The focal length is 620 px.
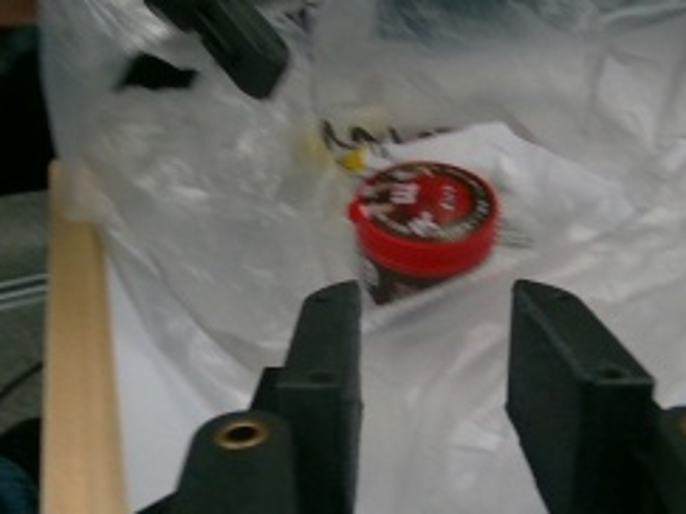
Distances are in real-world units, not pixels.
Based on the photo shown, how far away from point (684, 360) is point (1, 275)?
1.40 metres

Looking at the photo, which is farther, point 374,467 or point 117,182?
point 117,182

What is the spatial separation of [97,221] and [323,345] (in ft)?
1.12

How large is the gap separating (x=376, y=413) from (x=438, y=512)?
51mm

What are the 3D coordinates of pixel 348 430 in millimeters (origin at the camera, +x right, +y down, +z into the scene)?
(1, 21, 73)

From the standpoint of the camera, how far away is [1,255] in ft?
4.63

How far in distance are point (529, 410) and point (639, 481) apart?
0.02 metres

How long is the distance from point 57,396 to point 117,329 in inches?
1.66

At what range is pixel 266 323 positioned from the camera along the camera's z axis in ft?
1.05

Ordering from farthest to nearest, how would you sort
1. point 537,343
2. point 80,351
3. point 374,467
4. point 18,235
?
point 18,235 → point 80,351 → point 374,467 → point 537,343

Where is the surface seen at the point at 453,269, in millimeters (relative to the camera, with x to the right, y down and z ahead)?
(48, 6, 262)

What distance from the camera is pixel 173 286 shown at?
33.8 centimetres

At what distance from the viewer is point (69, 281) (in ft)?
1.20

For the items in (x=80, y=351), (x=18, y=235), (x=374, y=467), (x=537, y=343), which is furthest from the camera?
(x=18, y=235)

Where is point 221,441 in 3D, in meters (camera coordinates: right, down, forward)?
(-0.013, 0.020, 0.067)

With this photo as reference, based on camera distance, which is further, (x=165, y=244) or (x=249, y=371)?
(x=165, y=244)

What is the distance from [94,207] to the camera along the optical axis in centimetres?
39.3

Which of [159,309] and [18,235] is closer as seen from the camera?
[159,309]

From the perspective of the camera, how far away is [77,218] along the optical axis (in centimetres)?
40.0

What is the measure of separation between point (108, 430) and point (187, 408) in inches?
1.52

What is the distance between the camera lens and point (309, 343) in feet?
0.28

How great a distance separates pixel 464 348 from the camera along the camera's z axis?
0.29 meters

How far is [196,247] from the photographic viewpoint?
1.173 feet
